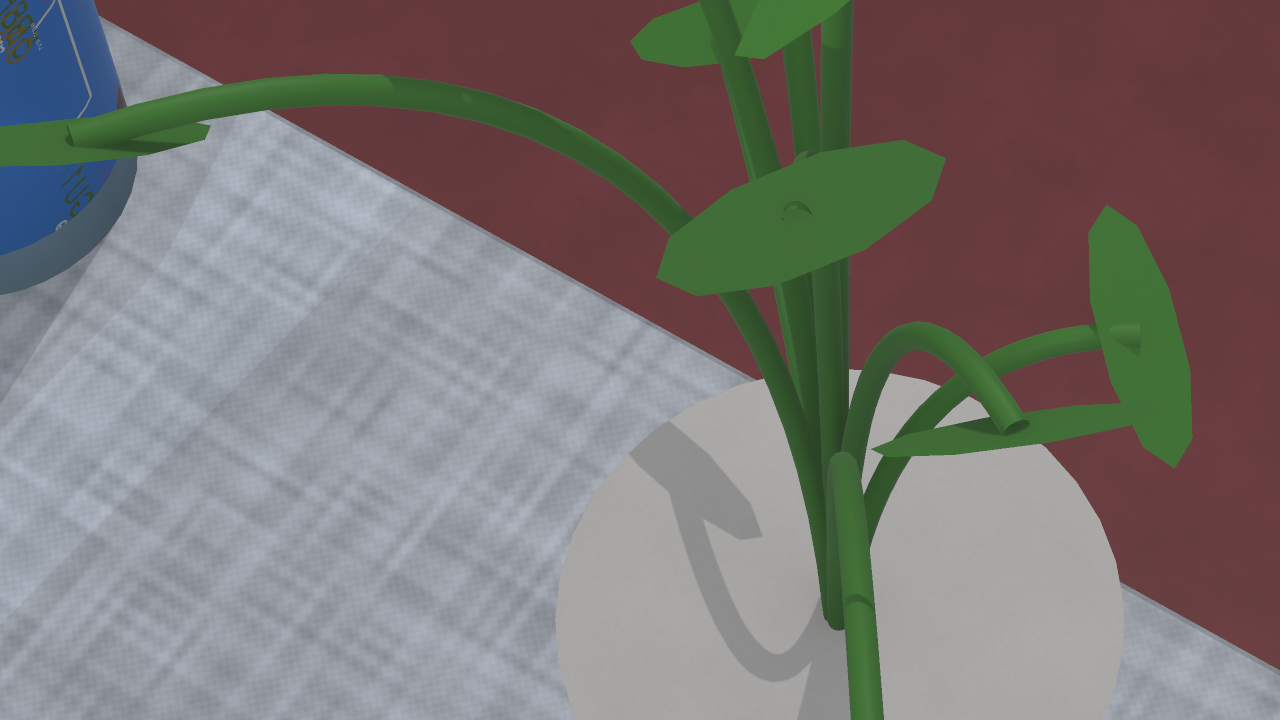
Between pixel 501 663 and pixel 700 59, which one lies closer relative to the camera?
pixel 700 59

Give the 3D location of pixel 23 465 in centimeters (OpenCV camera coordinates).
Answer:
(-13.1, 2.2, 73.4)

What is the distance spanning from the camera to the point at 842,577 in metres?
0.439

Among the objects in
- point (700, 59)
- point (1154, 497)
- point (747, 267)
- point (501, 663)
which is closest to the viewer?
point (747, 267)

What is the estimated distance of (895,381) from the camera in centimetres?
62.9

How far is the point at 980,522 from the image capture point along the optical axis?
0.613m

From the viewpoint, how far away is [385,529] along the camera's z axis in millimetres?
721

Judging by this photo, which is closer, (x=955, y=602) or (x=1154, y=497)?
(x=955, y=602)

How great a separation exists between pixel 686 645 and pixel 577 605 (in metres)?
0.021

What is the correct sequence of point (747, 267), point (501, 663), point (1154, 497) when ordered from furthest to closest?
point (1154, 497) > point (501, 663) > point (747, 267)

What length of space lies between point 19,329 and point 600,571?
194mm

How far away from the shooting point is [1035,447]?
620 millimetres

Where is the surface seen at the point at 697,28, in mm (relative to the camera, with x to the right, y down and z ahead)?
(10, -57, 598)

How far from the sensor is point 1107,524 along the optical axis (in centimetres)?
174.1

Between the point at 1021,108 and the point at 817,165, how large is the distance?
1466mm

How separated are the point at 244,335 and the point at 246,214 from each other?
31mm

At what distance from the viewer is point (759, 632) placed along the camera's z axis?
1.984 feet

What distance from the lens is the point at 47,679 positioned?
0.708 m

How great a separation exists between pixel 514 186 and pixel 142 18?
0.243m

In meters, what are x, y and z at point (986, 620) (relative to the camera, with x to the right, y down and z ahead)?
(0.060, 0.045, 0.603)

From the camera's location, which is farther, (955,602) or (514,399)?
(514,399)

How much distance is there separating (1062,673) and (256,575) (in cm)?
19.4

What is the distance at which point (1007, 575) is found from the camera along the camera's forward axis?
0.608 m
